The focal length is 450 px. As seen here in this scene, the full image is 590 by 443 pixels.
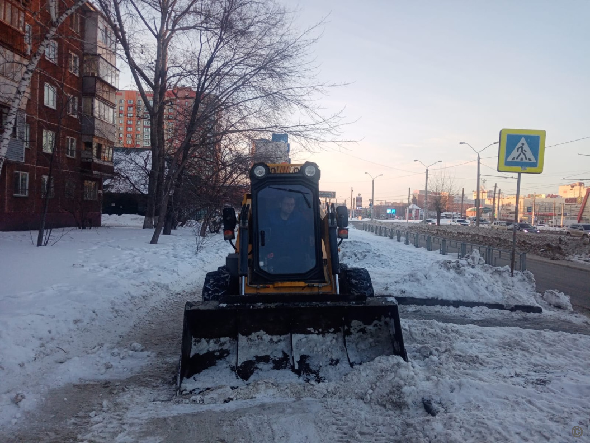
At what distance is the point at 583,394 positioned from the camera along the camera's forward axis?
14.4 ft

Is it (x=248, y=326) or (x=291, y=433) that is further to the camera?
(x=248, y=326)

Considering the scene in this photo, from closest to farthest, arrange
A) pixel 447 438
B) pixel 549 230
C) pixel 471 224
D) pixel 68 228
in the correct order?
pixel 447 438 → pixel 68 228 → pixel 549 230 → pixel 471 224

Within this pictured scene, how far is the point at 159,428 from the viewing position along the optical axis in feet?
13.6

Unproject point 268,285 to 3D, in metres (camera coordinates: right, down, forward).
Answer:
(-0.36, 0.88, 6.26)

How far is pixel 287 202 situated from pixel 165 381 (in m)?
2.81

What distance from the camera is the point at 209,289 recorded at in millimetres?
6816

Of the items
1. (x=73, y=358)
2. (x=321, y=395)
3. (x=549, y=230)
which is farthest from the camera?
(x=549, y=230)

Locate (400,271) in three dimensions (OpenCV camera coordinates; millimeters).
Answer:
(3300, 1580, 14172)

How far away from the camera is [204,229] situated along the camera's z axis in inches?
953

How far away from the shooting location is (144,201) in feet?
158

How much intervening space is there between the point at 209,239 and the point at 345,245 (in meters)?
7.29

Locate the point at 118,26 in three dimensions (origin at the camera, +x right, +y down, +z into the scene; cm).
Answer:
(-682, -753, 1742)

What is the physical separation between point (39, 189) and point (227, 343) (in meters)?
22.6

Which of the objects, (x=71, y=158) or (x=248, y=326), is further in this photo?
(x=71, y=158)

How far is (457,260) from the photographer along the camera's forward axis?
13125mm

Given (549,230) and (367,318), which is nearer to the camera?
(367,318)

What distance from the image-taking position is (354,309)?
5555 millimetres

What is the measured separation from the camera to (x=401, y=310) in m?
9.30

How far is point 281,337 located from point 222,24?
14513 mm

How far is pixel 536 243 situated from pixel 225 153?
2046 cm

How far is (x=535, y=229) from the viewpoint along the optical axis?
51406mm

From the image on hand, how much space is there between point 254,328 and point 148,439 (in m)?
1.83
